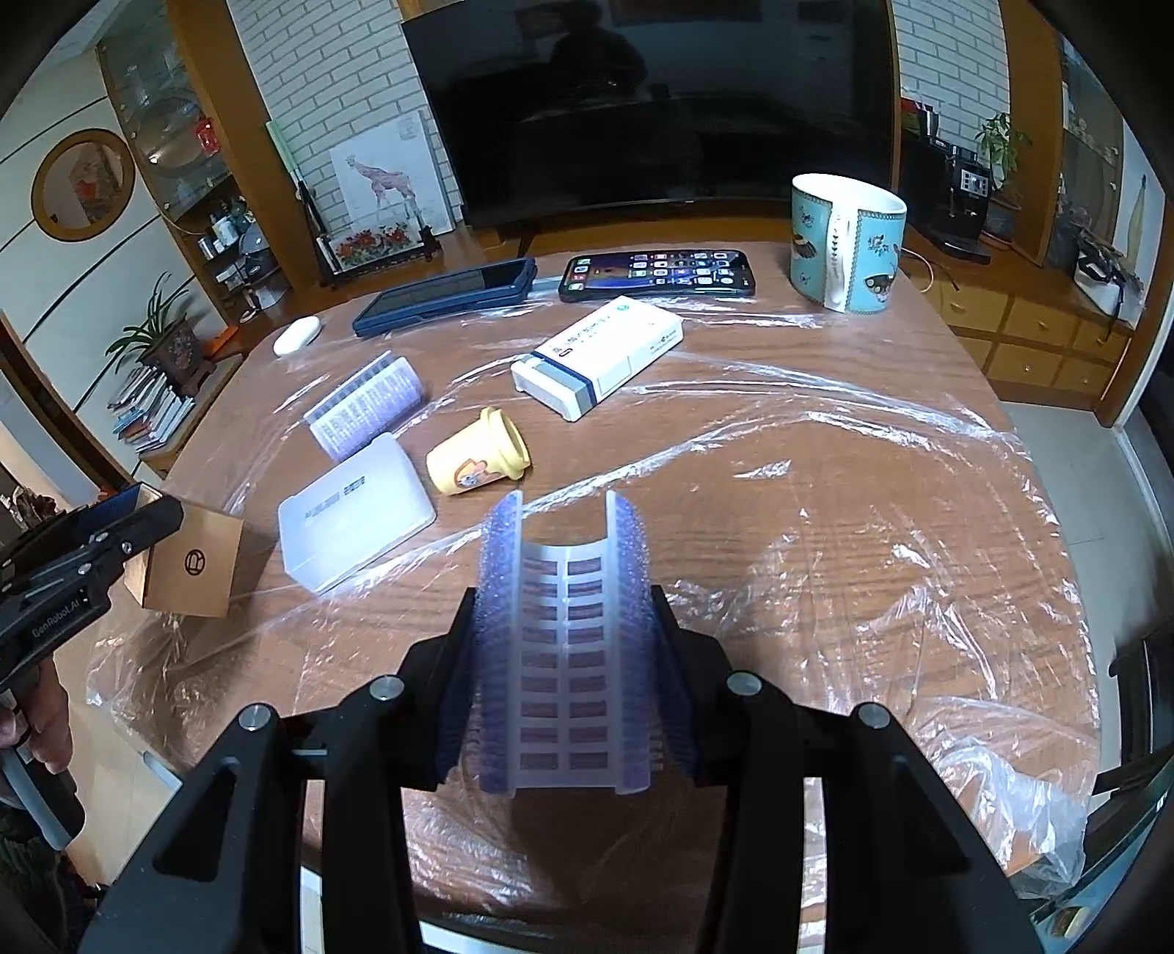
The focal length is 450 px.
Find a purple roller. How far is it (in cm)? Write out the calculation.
Location: (563, 639)
Edges: (475, 645), (657, 641)
Apparent size = sqrt((657 - 475)**2 + (645 - 641)**2) = 182 px
Real size ~ 4.0 cm
Distance from the camera = focal length * real size / apparent size = 450 * 4.0 / 182 = 9.9 cm
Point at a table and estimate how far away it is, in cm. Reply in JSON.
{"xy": [844, 514], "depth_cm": 17.0}
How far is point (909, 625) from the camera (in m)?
0.13
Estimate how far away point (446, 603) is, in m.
0.19
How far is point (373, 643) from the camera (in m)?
0.18
